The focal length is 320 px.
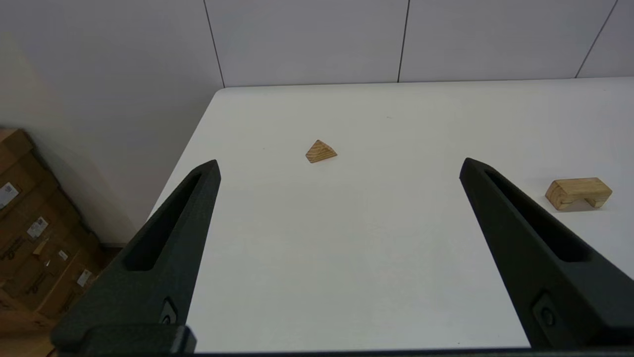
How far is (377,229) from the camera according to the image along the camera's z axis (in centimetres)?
40.9

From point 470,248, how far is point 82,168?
103.9cm

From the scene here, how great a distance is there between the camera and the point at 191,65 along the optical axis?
2.298 feet

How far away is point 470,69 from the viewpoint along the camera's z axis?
708 millimetres

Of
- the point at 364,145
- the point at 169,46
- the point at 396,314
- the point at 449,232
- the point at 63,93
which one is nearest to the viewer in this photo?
the point at 396,314

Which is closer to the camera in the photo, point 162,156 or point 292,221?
point 292,221

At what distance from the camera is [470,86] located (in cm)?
70.9

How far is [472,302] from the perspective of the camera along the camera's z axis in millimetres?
334

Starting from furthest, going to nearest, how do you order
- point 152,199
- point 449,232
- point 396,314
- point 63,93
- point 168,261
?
point 152,199, point 63,93, point 449,232, point 396,314, point 168,261

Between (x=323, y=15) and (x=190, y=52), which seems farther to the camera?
(x=190, y=52)

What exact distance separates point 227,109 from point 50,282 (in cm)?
86.4

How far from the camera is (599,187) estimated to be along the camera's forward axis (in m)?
0.406

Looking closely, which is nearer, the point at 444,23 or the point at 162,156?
the point at 444,23

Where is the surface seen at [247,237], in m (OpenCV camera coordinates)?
(-0.093, 0.069, 0.404)

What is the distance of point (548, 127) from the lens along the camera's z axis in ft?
1.917

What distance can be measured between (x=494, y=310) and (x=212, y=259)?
31.6cm

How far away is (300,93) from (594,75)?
0.668 meters

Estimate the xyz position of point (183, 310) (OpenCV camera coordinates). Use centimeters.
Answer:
(-3.4, 3.1, 7.8)

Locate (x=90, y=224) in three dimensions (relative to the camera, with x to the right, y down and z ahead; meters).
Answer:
(-0.809, 0.145, 1.109)

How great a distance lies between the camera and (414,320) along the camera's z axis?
321 mm

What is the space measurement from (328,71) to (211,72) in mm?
261

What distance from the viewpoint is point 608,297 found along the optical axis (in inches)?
2.52

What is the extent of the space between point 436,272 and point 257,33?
1.853 feet
